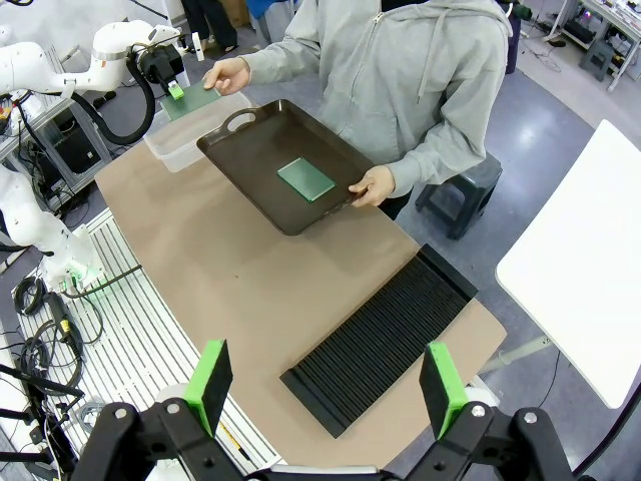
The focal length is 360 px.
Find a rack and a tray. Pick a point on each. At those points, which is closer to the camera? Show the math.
Rack: pixel (387, 341), depth ~ 78.6 cm
Tray: pixel (249, 139), depth ~ 86.7 cm
Depths: 78.6 < 86.7
Answer: rack
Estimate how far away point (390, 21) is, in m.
0.642
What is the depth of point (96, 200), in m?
2.039
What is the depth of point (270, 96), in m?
2.406
